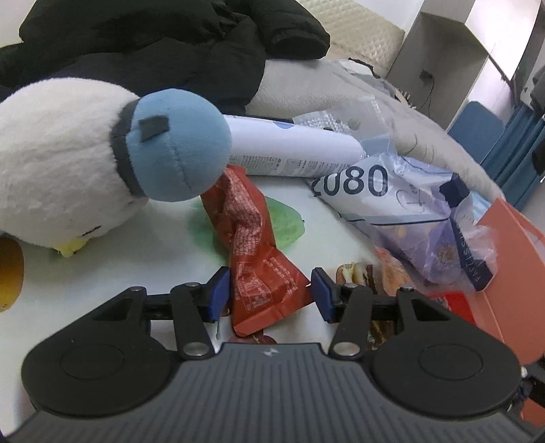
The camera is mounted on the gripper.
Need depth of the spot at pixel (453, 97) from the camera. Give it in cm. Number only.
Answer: 136.8
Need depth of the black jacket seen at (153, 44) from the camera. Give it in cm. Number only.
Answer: 24.2
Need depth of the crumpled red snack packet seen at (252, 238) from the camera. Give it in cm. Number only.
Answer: 15.2
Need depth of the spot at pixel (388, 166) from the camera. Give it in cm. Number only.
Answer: 24.0
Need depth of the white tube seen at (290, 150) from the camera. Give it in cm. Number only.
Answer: 24.3
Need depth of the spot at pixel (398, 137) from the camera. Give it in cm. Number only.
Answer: 47.2
